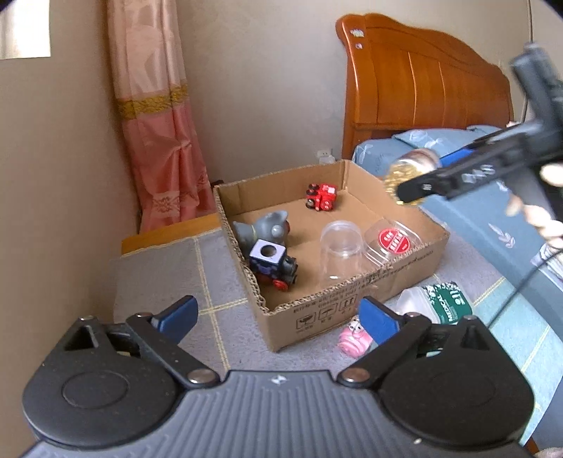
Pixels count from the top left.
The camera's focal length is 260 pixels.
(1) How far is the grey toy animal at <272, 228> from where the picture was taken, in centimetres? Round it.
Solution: 33 centimetres
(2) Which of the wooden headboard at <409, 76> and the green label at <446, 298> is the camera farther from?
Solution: the wooden headboard
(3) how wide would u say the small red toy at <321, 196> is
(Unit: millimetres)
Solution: 47 millimetres
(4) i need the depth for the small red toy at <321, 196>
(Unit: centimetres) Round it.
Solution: 43 centimetres
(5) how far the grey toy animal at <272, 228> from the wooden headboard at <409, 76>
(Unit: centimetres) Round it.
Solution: 120 centimetres
